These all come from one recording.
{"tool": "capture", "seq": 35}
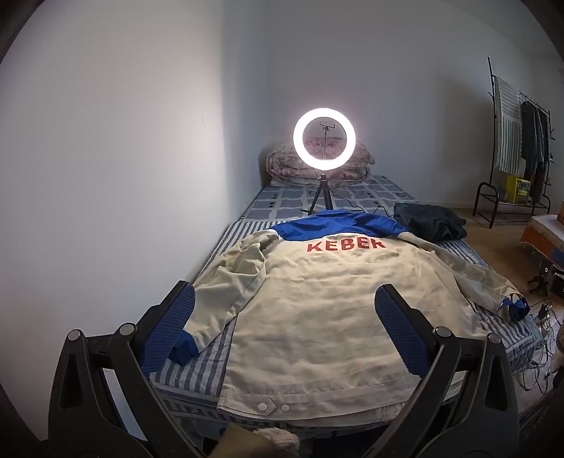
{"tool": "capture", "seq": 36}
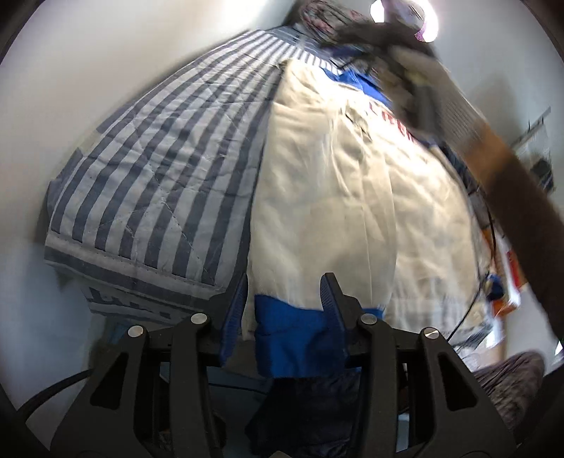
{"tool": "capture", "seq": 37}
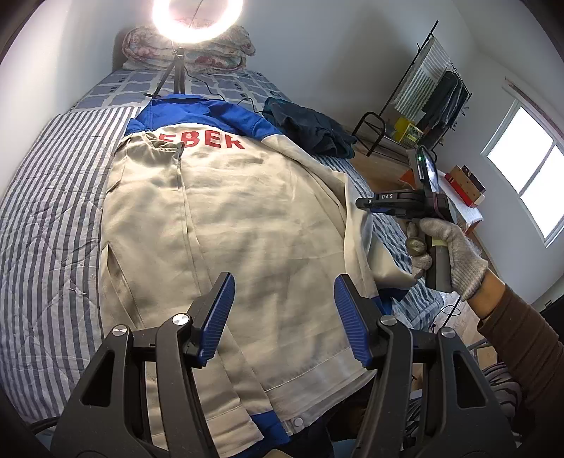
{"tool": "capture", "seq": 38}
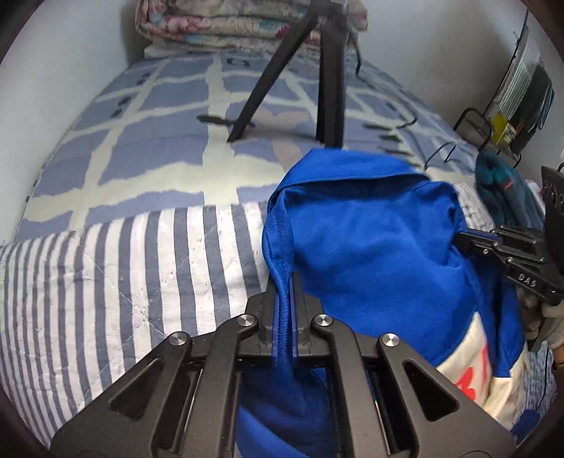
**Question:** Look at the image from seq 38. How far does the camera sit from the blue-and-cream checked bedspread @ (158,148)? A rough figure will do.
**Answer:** 194 mm

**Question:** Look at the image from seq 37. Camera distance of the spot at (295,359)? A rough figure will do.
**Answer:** 232 mm

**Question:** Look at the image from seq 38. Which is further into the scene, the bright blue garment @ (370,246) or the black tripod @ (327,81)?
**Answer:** the black tripod

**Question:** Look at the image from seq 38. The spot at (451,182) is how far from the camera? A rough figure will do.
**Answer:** 264 mm

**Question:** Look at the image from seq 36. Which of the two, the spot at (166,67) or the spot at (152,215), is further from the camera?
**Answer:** the spot at (166,67)

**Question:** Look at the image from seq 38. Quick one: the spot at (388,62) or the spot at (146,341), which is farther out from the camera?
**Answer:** the spot at (388,62)

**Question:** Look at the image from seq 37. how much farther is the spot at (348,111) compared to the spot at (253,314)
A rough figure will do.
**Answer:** 1856 mm

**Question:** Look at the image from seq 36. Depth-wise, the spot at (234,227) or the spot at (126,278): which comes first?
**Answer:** the spot at (126,278)

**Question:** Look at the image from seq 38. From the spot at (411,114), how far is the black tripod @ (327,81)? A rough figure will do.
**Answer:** 436 mm

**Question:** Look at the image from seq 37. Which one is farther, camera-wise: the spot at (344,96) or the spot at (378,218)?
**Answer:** the spot at (344,96)

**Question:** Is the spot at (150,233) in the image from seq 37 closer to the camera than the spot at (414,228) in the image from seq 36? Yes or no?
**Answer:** yes

